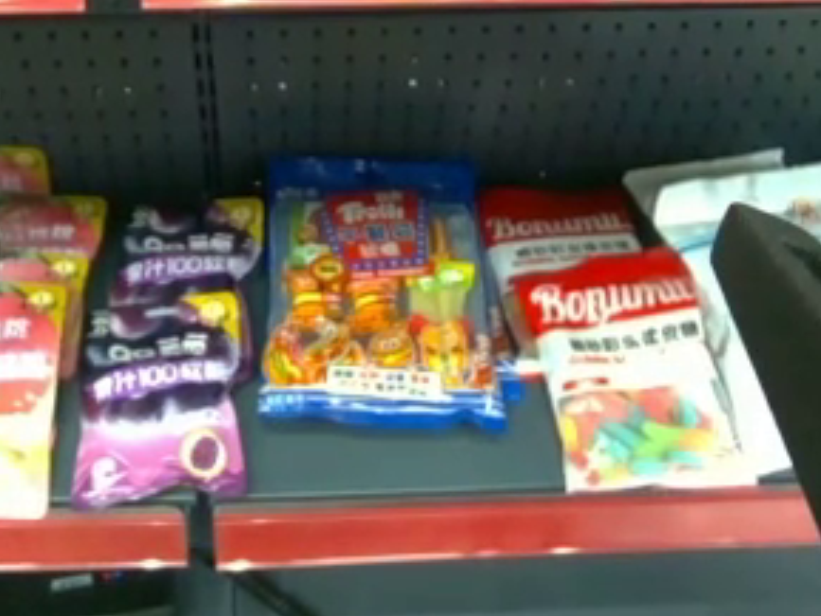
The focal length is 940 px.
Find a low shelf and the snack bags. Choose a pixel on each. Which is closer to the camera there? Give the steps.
Low shelf: at (524, 520), depth ≈ 58.7 cm
Snack bags: at (362, 288), depth ≈ 65.2 cm
Depths: 58.7 < 65.2
Closer to the camera: low shelf
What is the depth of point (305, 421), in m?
0.614
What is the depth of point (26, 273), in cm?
65.8
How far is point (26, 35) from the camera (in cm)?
67.1
